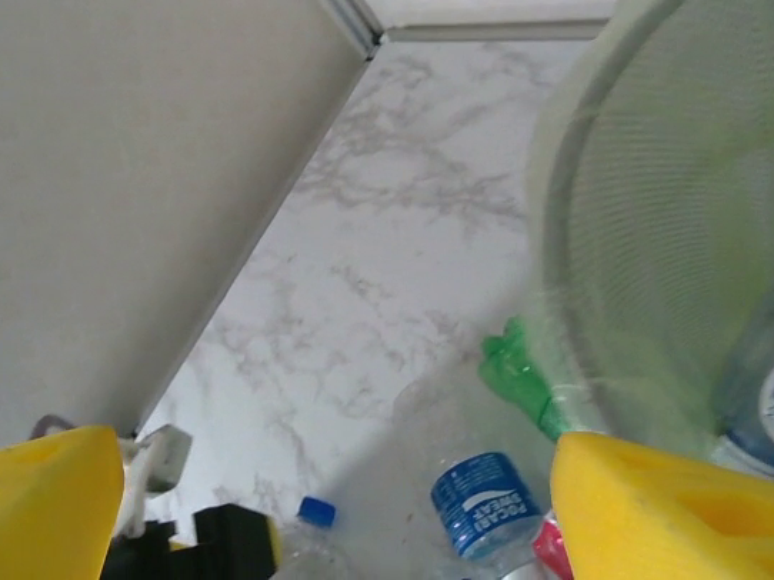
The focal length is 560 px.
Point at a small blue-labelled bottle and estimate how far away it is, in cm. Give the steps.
Location: (489, 509)
Edges: (431, 499), (514, 464)
Size in the image = √((514 - 431)² + (499 - 464)²) = 90 px
Physical size ≈ 6.2 cm
Distance = focal length × physical size / size in the image = 560 × 6.2 / 90 = 38.6 cm
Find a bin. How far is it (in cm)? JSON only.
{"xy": [677, 182], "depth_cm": 23.4}
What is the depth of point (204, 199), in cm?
75.4
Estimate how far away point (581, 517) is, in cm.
8.3
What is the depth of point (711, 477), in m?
0.07
